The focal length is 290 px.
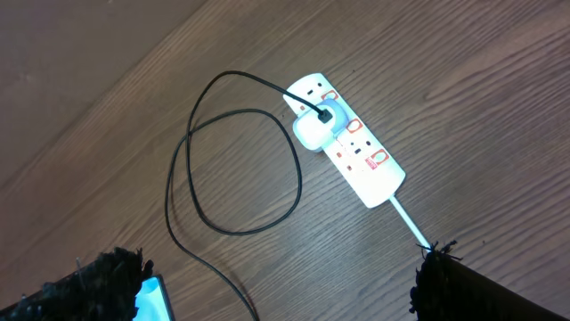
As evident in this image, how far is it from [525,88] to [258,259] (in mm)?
420

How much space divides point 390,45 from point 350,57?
0.058 meters

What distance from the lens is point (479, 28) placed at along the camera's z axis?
38.1cm

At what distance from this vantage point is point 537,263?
1.086 ft

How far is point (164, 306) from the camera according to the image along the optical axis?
0.462 m

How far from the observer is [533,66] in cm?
35.7

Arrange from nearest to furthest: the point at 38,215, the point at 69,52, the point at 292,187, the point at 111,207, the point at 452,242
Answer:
1. the point at 452,242
2. the point at 292,187
3. the point at 69,52
4. the point at 111,207
5. the point at 38,215

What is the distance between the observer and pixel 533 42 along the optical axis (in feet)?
1.181

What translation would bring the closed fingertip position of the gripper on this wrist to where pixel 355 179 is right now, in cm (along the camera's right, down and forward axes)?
(9.7, -0.8, 28.5)

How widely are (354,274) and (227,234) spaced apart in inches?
7.74

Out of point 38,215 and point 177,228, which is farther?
point 38,215

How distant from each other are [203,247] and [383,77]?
1.239 ft

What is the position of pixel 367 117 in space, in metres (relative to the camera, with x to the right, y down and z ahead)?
(0.121, -0.060, 0.411)

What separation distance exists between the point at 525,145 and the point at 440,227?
0.142 m

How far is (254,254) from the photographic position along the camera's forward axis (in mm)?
436

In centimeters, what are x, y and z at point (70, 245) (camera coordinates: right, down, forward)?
(-40.5, 16.5, 54.9)

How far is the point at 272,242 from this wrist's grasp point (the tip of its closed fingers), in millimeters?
347

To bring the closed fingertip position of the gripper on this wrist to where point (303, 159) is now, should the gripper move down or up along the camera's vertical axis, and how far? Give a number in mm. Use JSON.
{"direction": "up", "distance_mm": 35}

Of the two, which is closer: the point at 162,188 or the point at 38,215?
the point at 162,188

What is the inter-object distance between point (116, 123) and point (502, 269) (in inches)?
25.65

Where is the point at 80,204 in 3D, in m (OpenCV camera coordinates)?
(-0.390, 0.088, 0.554)

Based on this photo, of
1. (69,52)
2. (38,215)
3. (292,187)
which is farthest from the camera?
(38,215)

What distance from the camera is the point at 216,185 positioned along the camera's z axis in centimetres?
47.1

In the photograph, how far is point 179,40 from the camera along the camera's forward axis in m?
0.533

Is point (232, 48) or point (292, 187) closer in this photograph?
point (292, 187)

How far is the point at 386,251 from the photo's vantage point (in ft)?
1.252

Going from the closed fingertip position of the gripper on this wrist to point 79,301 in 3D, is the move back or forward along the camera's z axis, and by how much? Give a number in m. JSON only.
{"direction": "back", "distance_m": 0.028}
